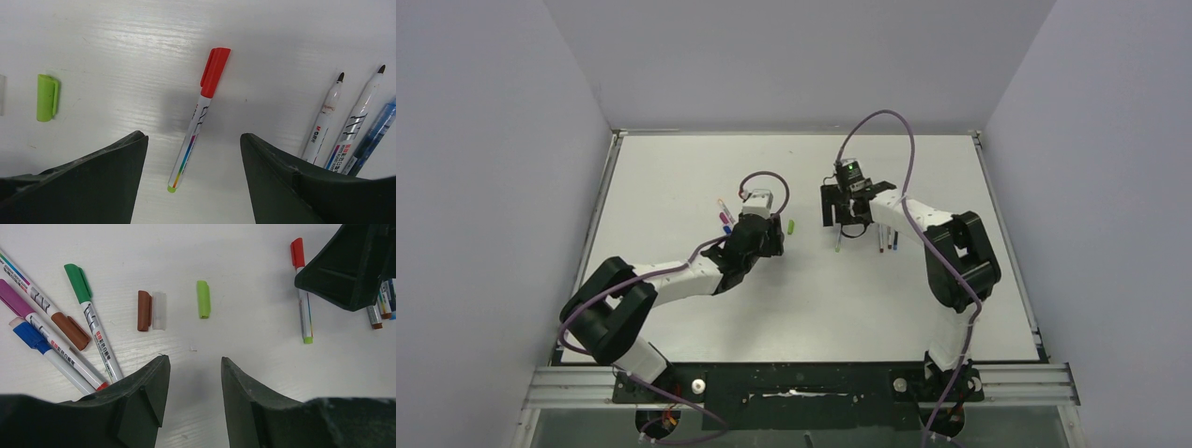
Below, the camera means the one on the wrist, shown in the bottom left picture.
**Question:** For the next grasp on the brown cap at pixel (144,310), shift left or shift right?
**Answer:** left

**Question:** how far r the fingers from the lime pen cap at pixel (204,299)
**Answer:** 3.7 inches

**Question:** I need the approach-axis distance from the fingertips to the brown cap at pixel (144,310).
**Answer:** 2.8 inches

